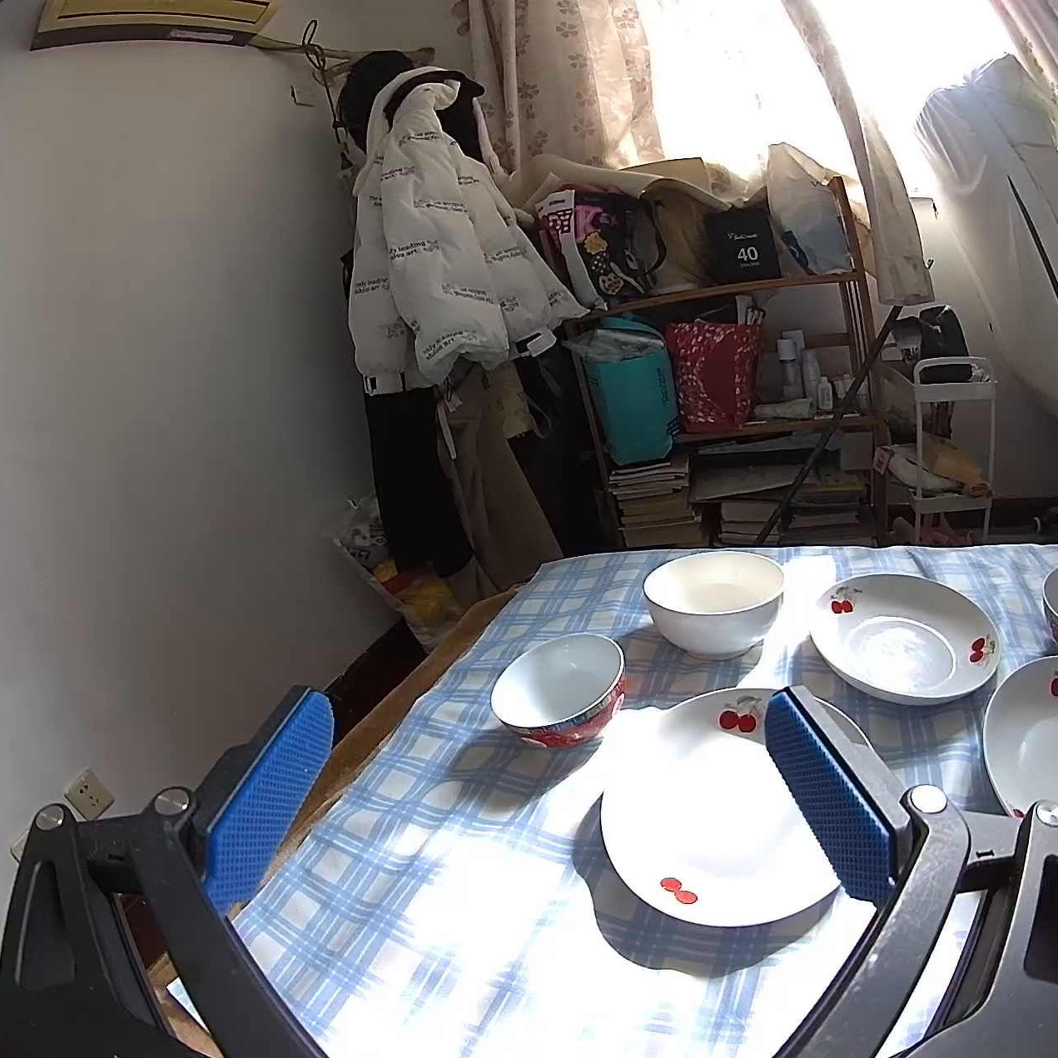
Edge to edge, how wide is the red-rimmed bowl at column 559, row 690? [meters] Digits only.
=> 0.112
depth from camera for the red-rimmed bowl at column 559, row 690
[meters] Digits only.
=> 0.442
